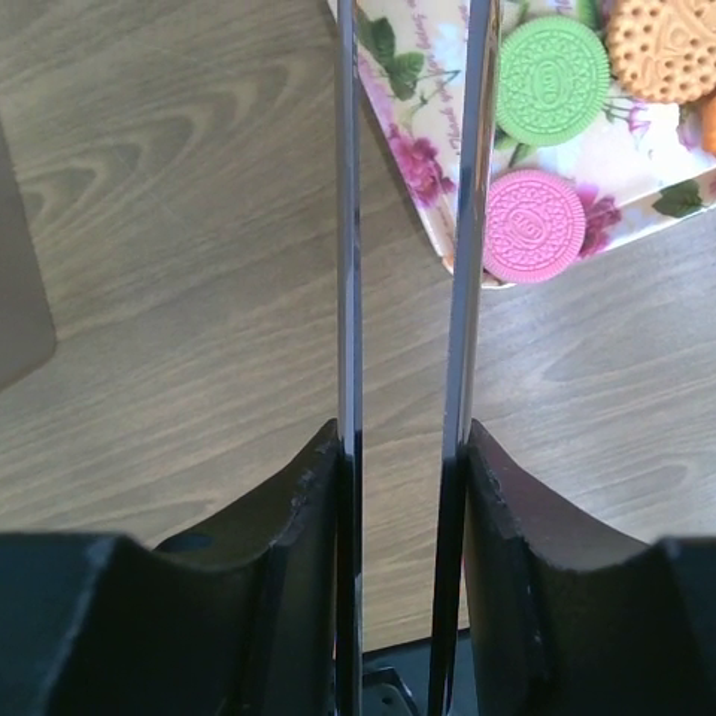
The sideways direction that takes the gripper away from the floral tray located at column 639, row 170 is left.
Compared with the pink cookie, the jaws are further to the left in the image.
